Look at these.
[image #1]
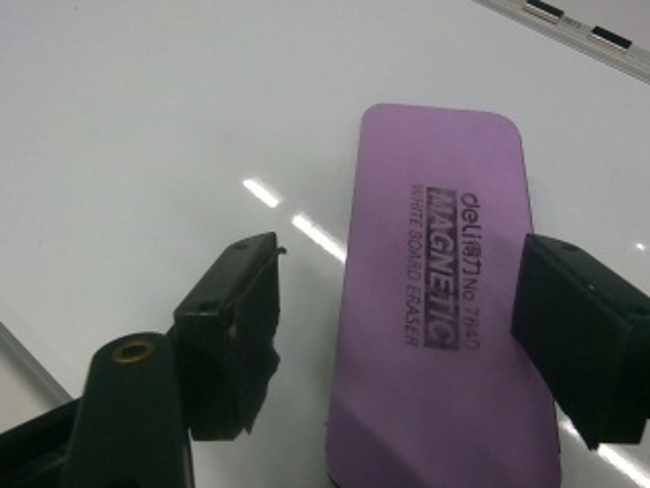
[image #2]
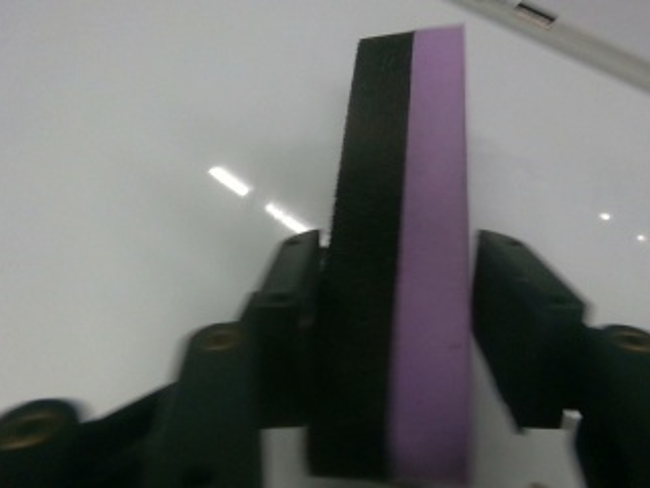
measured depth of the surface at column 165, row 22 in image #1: 20.7cm
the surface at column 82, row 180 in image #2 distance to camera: 15.6cm
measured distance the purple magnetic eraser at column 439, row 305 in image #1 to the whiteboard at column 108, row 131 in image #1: 14.9cm
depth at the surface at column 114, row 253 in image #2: 14.3cm
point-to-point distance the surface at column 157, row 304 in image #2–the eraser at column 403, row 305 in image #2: 8.3cm
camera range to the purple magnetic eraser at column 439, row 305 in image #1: 8.9cm
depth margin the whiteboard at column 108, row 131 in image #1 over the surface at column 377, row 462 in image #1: 9.8cm
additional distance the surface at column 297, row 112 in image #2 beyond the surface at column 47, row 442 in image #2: 11.4cm
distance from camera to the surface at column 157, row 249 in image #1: 15.0cm
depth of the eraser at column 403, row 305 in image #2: 8.6cm
